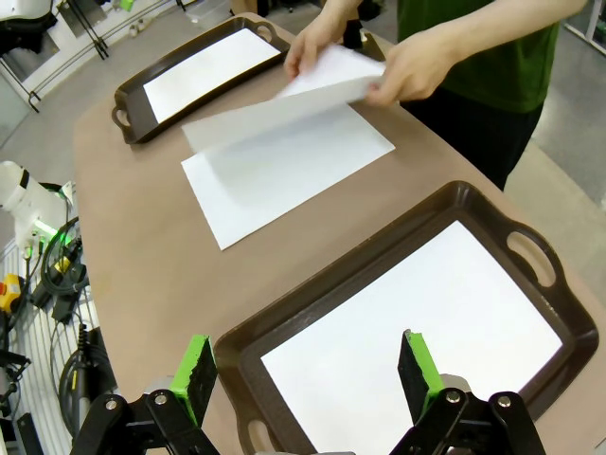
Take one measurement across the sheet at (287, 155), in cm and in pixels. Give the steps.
Actual span ≈ 29.0 cm
Opposite edges: (201, 206), (358, 115)
Apparent span = √((358 − 201)² + (206 − 115)²) = 181 px
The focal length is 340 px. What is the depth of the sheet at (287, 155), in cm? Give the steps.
Distance from the camera = focal length × actual span / apparent span = 340 × 29.0 / 181 = 54.5 cm
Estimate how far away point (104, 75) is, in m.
2.958
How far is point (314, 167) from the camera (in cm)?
49.9
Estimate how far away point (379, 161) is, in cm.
48.0
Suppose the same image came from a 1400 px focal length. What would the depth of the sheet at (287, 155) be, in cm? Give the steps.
Distance from the camera = focal length × actual span / apparent span = 1400 × 29.0 / 181 = 224.3 cm
